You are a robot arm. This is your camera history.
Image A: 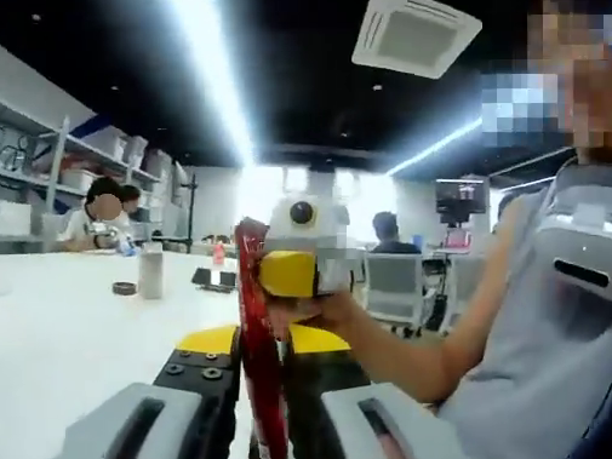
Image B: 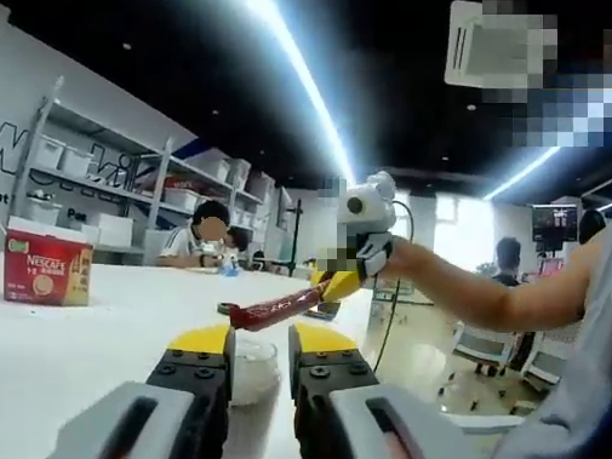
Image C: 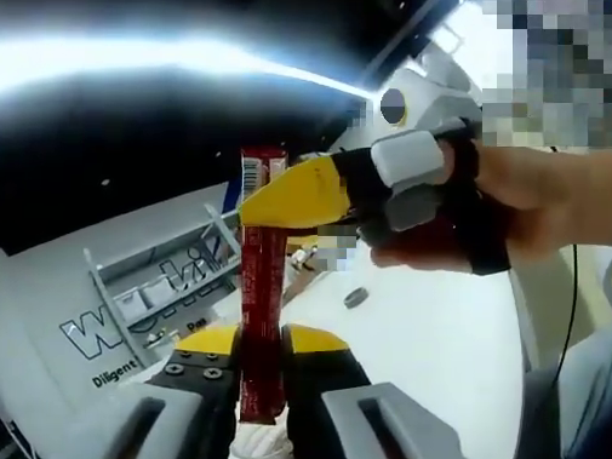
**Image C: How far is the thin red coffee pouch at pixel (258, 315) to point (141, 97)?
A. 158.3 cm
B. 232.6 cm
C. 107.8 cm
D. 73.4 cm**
B

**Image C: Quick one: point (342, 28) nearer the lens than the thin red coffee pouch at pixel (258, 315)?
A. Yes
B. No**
B

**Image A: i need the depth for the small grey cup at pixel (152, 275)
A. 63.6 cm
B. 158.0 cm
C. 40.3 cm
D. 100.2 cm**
A

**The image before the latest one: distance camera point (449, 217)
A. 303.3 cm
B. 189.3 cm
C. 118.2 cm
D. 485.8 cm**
D

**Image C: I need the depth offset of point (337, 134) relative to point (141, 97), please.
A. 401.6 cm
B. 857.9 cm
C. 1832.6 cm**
A

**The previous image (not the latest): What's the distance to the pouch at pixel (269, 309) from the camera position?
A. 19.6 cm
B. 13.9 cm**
A

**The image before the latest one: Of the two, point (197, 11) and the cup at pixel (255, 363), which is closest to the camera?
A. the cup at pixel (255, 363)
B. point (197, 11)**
A

